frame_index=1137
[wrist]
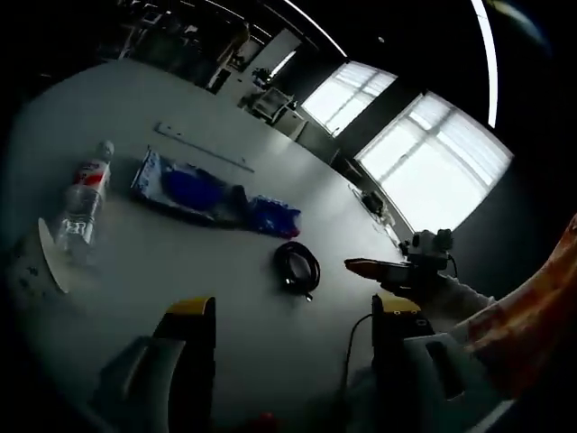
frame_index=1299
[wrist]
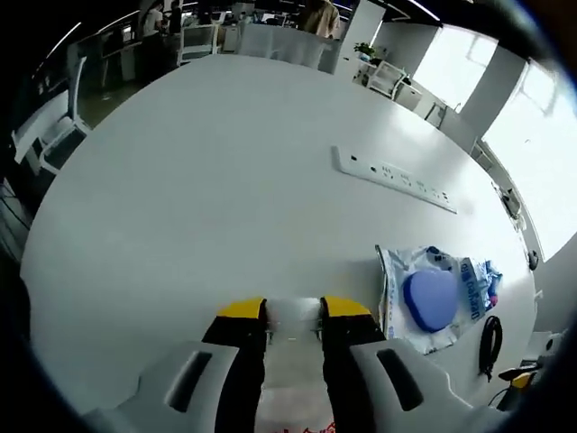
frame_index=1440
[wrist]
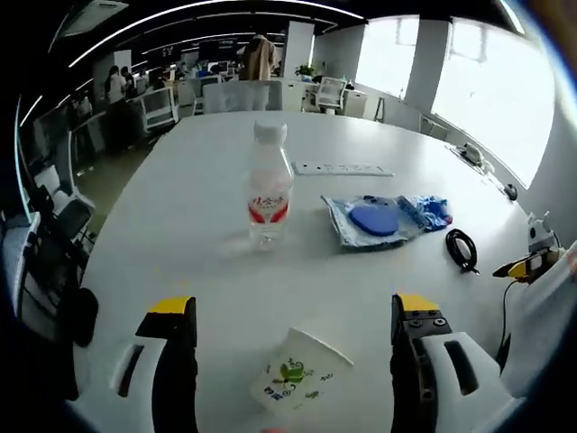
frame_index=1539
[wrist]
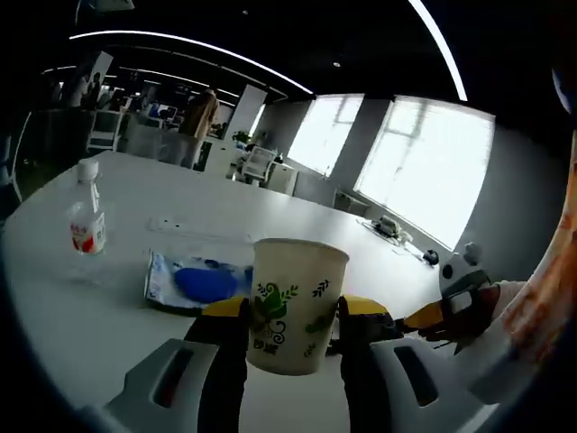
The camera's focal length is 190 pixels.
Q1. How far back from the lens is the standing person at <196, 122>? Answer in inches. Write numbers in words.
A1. eighty-two inches

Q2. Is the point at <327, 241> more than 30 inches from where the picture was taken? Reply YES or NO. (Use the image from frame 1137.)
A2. NO

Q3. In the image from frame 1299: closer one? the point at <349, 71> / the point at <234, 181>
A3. the point at <234, 181>

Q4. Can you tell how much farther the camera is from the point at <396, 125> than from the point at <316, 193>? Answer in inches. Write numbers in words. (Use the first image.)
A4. sixty-six inches

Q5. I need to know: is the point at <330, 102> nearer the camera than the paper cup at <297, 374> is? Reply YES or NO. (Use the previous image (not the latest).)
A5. NO

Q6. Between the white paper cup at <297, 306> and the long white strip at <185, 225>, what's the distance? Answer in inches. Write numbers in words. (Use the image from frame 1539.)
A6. sixteen inches

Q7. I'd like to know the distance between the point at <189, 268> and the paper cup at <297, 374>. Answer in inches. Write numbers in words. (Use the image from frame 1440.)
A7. eight inches

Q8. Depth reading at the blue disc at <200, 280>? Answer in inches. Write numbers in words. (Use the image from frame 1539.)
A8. eleven inches

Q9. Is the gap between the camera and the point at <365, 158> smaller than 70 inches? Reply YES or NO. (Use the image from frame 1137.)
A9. NO

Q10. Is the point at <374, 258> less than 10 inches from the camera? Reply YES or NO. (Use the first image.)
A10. NO

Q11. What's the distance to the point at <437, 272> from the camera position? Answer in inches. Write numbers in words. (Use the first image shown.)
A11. ten inches

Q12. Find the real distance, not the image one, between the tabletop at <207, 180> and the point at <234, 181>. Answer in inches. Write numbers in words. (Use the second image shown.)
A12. one inch

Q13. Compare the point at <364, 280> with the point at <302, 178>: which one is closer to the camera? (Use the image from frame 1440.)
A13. the point at <364, 280>

